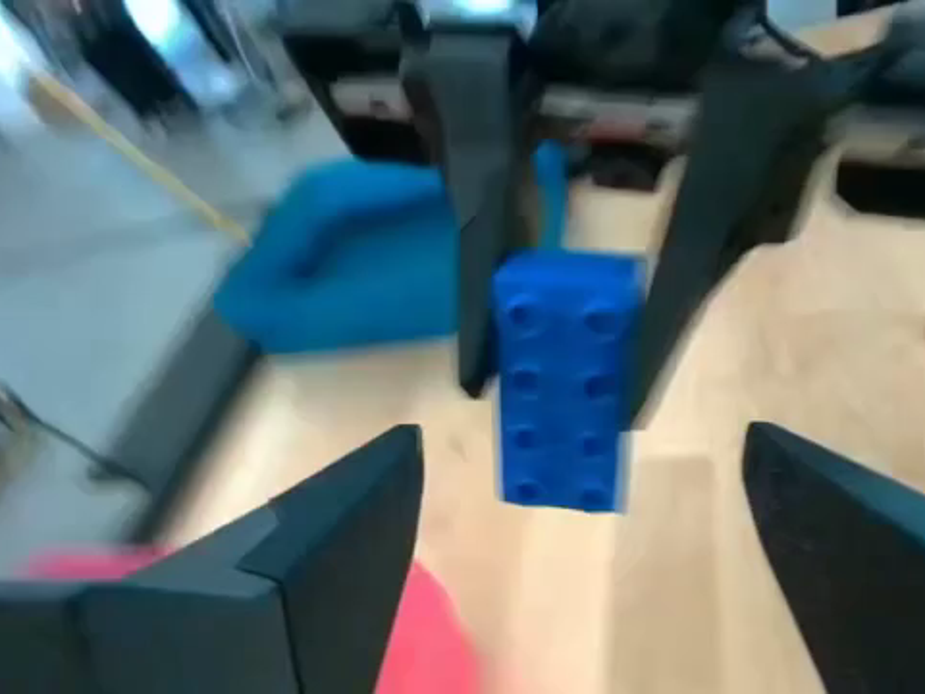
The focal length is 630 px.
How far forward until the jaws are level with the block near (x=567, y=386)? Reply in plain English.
The along-axis distance from the fingertips to the block near (x=567, y=386) works out to 1.5 in.
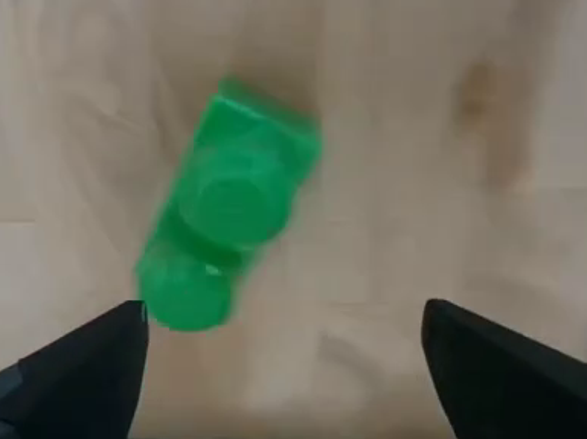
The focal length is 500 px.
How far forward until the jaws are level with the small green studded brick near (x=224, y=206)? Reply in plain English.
The along-axis distance from the fingertips to the small green studded brick near (x=224, y=206) works out to 0.7 in.
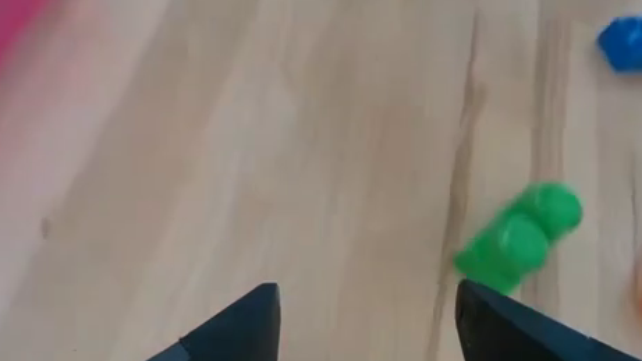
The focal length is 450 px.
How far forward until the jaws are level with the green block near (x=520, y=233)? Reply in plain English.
The along-axis distance from the fingertips to the green block near (x=520, y=233) works out to 4.1 in.
